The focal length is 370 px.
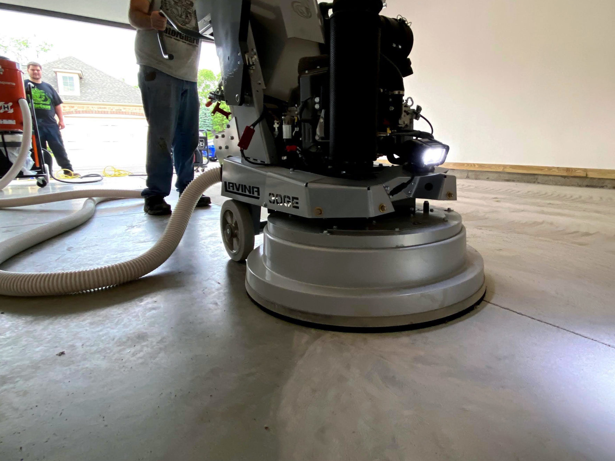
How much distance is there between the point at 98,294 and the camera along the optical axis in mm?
1280

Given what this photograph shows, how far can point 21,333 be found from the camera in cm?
103

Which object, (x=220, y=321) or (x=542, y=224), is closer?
(x=220, y=321)

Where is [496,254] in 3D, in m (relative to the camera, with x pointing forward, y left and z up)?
(1.47, -0.80, -0.10)

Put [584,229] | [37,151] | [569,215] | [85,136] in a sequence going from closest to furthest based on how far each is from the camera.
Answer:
1. [584,229]
2. [569,215]
3. [37,151]
4. [85,136]

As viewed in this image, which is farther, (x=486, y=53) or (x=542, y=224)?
(x=486, y=53)

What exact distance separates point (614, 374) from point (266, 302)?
0.82 meters

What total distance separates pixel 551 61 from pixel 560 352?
13.4 feet

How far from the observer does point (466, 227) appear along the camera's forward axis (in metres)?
1.99

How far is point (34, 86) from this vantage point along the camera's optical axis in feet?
16.6

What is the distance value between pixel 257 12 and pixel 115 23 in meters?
6.34

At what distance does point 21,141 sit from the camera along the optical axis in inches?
165

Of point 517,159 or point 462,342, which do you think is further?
point 517,159

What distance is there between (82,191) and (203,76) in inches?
403

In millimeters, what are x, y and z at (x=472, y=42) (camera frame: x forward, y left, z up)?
(4336, -2138, 2426)

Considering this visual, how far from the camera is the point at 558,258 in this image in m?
1.38

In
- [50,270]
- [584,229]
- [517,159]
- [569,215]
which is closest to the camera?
[50,270]

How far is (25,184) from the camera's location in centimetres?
468

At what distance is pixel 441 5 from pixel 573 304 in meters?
5.06

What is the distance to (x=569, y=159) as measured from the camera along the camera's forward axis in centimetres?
357

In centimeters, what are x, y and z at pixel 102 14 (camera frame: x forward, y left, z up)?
(594, 313, 339)

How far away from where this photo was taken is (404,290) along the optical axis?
3.06 feet

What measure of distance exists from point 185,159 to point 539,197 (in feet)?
9.09
